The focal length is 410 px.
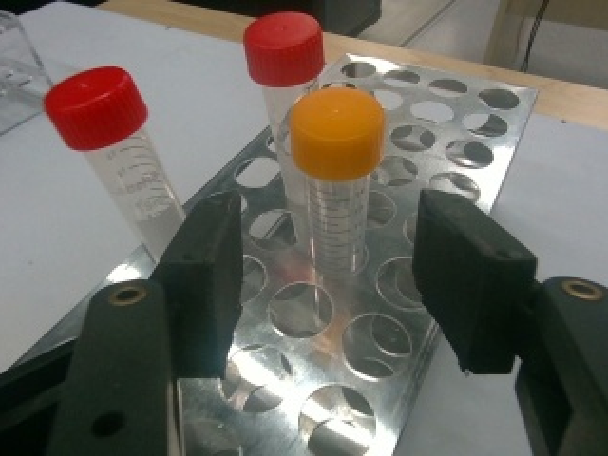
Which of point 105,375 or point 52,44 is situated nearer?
point 105,375

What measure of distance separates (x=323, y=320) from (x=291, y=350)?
1.3cm

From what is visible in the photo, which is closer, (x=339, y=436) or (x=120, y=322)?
(x=120, y=322)

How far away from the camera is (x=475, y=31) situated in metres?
1.98

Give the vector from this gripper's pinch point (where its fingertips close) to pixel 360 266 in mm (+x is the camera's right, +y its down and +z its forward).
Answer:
(10, 6, 17)

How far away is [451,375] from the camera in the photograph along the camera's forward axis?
181 millimetres

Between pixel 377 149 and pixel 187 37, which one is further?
pixel 187 37

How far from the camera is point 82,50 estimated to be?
424 millimetres

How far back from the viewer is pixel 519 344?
77mm

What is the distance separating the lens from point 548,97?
1.156 feet

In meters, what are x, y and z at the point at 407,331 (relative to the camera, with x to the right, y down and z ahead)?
(0.029, 0.029, 0.114)

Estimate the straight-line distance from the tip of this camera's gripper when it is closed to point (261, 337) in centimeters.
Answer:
3.1

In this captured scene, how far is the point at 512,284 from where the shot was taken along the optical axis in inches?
2.97

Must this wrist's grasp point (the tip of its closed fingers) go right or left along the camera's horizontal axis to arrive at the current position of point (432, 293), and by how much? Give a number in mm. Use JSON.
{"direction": "right", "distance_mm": 23}

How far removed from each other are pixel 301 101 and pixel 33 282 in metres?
0.21

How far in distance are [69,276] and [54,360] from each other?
0.592ft

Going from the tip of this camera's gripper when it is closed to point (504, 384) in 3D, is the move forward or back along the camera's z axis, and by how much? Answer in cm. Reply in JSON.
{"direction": "forward", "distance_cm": 6.5}

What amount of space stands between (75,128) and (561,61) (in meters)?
2.05

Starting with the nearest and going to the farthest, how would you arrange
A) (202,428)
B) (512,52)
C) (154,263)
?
1. (202,428)
2. (154,263)
3. (512,52)

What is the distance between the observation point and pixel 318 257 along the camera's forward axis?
0.13 metres

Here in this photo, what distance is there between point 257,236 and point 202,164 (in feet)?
0.53

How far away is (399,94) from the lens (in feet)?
0.65

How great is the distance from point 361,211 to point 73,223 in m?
0.21

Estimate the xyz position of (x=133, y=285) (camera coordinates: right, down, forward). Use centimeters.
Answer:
(-3.0, 1.0, 7.3)

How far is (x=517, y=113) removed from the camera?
0.18 metres

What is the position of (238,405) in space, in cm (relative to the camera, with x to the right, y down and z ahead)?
(-1.6, 4.5, 10.3)

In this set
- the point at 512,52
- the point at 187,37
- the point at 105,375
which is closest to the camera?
the point at 105,375
